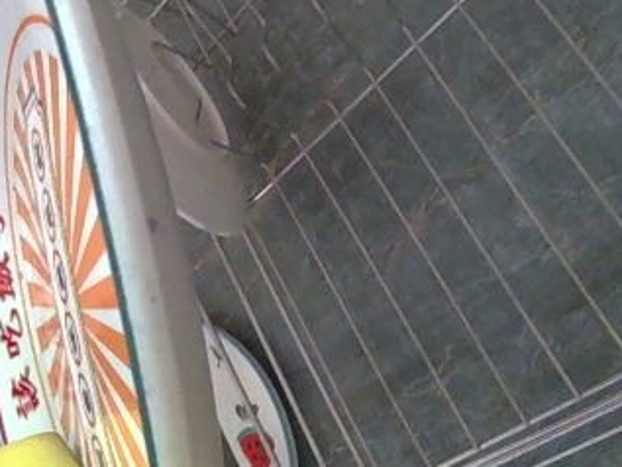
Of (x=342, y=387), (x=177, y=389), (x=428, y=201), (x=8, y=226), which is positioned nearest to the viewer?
(x=177, y=389)

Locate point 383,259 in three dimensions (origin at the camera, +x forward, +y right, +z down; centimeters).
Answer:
(46.2, 4.2, 1.6)

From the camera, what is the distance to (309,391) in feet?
1.62

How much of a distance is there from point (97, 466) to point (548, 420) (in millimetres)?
296

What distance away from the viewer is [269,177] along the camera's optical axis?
51.8cm

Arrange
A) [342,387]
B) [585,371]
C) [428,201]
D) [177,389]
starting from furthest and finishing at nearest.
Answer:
[342,387], [428,201], [585,371], [177,389]

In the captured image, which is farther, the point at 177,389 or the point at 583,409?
the point at 583,409

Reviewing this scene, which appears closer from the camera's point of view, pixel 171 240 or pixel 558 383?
pixel 171 240

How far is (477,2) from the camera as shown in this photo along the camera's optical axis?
1.400ft

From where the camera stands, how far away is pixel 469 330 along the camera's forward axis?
42.8cm

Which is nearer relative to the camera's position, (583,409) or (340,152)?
(583,409)

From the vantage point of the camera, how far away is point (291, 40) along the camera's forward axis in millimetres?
506

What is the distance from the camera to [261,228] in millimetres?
521

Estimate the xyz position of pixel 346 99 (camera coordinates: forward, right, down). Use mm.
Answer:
(479, 21, -83)

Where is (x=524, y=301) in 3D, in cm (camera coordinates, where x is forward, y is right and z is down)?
(41.0, 10.9, 3.5)

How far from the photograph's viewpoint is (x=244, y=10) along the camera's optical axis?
20.91 inches

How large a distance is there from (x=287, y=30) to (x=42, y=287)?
36.4cm

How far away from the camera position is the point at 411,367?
1.479 feet

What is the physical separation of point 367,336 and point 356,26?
7.40 inches

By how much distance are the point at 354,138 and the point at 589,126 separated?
138mm

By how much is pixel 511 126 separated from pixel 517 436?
16.1 centimetres

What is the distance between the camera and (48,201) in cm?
15.8

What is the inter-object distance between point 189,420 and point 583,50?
1.222 ft
